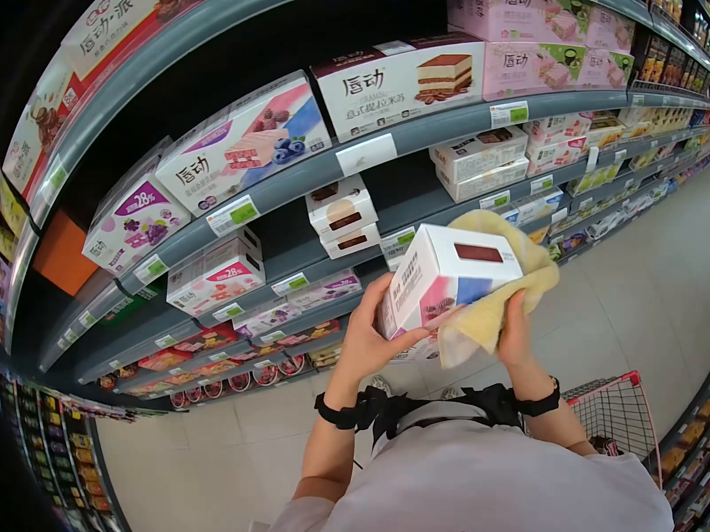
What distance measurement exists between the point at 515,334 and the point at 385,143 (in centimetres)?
29.1

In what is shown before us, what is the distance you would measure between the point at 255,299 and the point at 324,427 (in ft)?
1.160

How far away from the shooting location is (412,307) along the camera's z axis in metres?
0.259

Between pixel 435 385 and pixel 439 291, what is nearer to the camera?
pixel 439 291

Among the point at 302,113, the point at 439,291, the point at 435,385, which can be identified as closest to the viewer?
the point at 439,291

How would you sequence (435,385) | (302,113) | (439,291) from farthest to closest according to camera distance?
1. (435,385)
2. (302,113)
3. (439,291)

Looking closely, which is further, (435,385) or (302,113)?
(435,385)

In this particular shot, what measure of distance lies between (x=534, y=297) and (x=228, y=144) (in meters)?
0.387

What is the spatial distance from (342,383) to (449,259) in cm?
20.2

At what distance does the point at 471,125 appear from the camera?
0.352 meters

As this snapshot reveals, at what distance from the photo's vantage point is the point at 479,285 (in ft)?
0.755

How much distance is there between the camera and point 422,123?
0.342m

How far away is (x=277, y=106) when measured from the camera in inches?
10.64

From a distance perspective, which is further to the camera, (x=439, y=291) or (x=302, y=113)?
(x=302, y=113)

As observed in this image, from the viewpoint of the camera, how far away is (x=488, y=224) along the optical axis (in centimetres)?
28.7

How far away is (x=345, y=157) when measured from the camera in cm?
35.1

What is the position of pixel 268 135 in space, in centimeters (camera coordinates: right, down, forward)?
(-11.1, -15.9, 29.7)

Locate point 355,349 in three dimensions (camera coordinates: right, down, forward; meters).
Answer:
(-0.001, 0.098, 0.311)

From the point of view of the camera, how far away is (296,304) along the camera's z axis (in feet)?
2.400

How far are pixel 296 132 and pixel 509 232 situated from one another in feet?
0.929

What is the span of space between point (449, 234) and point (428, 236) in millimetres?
21

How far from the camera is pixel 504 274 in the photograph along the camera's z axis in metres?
0.233

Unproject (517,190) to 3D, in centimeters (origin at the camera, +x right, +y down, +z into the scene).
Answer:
(37.1, -17.8, 53.4)
